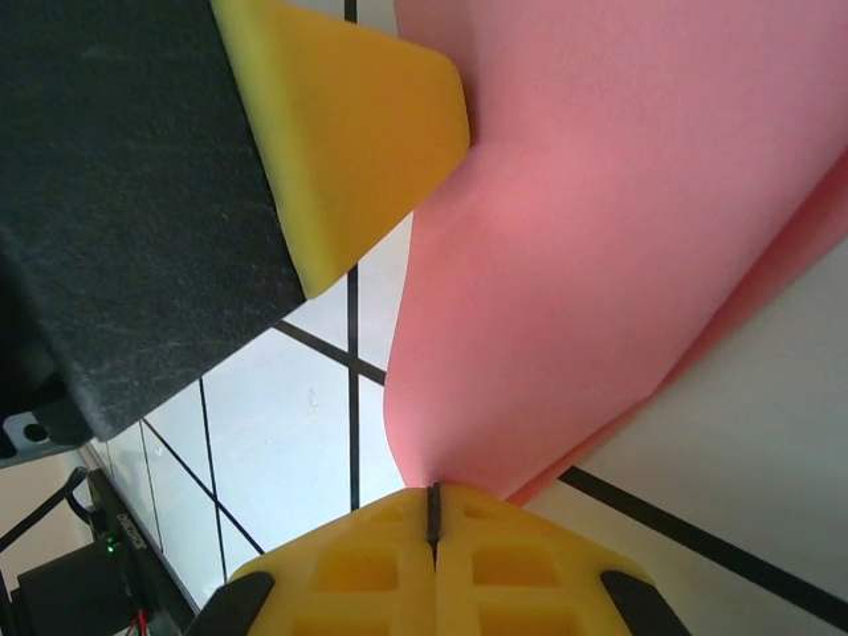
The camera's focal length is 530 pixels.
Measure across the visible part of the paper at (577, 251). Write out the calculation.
Actual span: about 6.5 cm
Endpoints: (410, 251), (826, 251)
Span in the image = 826 - 410 = 416 px
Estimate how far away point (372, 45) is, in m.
0.066
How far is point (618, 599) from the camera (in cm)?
5.8
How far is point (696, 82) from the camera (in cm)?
6.1
